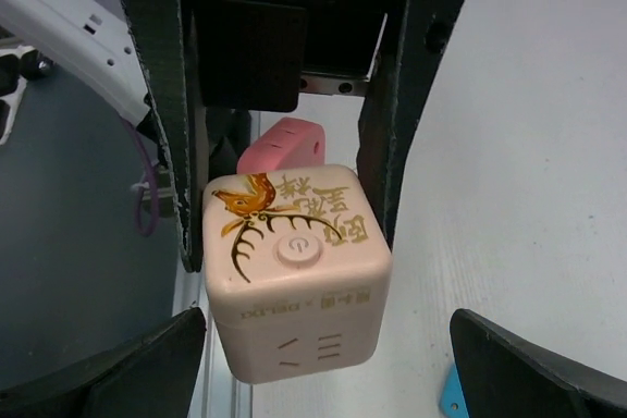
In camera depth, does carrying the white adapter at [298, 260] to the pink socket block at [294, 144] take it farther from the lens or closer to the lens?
Farther

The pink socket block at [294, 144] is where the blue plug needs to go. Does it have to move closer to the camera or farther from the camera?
Closer

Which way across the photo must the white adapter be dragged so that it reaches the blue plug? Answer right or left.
Right

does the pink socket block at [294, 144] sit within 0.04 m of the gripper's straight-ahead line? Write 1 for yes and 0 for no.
1

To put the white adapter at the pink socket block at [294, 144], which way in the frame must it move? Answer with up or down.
Up

